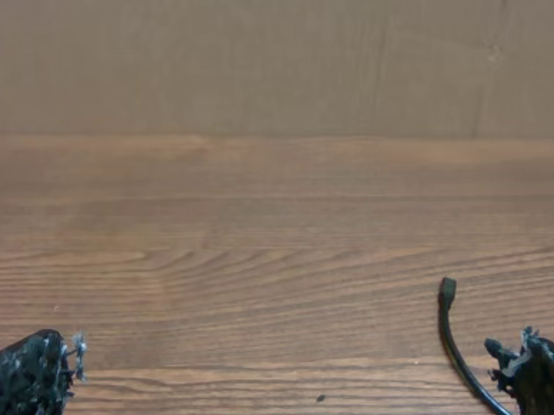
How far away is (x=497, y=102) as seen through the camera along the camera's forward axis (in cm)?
61.1

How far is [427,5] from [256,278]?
398 millimetres

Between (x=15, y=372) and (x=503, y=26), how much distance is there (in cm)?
63.4

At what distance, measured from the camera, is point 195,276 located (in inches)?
14.78

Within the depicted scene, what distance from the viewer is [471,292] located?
0.362m

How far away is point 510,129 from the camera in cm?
63.1

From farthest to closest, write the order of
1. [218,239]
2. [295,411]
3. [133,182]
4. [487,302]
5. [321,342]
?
[133,182], [218,239], [487,302], [321,342], [295,411]

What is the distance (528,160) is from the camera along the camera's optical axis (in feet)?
1.869

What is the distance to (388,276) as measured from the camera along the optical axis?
378mm

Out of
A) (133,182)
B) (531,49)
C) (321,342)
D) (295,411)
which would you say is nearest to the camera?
(295,411)

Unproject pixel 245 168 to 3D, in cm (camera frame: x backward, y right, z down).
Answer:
(-53.6, -3.5, -4.6)

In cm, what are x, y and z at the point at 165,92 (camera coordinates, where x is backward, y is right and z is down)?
(-58.7, -14.0, -14.5)

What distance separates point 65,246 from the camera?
0.407 m

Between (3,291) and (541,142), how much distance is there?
64.6cm

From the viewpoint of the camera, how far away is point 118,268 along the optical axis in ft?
1.257

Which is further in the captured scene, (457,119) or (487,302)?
(457,119)

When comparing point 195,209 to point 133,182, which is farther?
point 133,182

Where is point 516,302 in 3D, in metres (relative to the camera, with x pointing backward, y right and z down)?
(-0.353, 0.185, 0.074)

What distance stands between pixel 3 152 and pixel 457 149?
559mm

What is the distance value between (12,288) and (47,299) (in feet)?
0.111

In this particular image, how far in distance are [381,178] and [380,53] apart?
169 millimetres

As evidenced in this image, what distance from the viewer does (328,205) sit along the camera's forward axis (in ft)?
1.544
